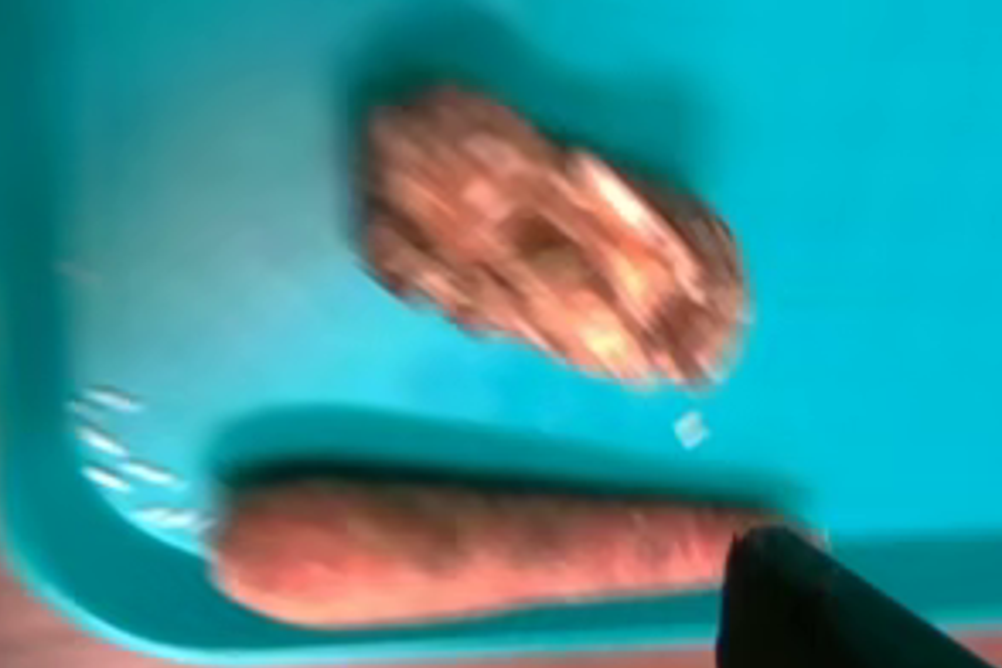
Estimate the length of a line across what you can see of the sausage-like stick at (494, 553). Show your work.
Real size ≈ 2.2 cm
Edges: (494, 489), (494, 611)
Size in the image = 611 − 489 = 122 px
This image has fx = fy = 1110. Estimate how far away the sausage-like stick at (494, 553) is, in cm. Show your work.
Depth = focal length × real size ÷ size in the image = 1110 × 2.2 ÷ 122 = 20.0 cm
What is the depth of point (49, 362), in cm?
19.4
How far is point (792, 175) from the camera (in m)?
0.195
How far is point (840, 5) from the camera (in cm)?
18.0
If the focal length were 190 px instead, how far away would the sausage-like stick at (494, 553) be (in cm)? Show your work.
Depth = focal length × real size ÷ size in the image = 190 × 2.2 ÷ 122 = 3.4 cm
